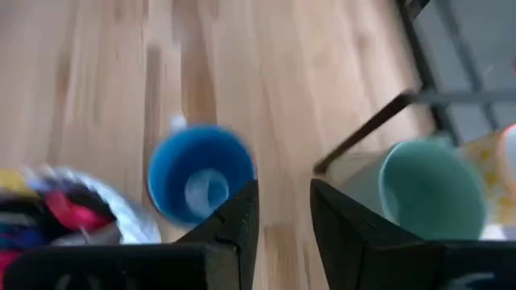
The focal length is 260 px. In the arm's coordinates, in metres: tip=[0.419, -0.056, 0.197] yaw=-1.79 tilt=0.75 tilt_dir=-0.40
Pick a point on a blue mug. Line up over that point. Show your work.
Blue mug: at (201, 169)
Where the gripper would land: (243, 227)
Offset right in the picture ≈ -0.050 m
Offset up in the picture ≈ 0.058 m
Picture right, in the arm's axes = (cos(yaw), sin(yaw)) = (cos(-1.79), sin(-1.79)) = (-0.217, -0.976)
Picture up, in the arm's axes = (-sin(yaw), cos(yaw)) = (0.976, -0.217)
Move = offset right × picture right + offset up × picture up = -0.050 × (-0.217, -0.976) + 0.058 × (0.976, -0.217) = (0.067, 0.036) m
New position = tip + move = (0.419, -0.056) + (0.067, 0.036) = (0.486, -0.020) m
Distance to move = √(0.067² + 0.036²) = 0.076 m
Lined up before moving (within 0.02 m)? 0.076 ≥ 0.02, so no
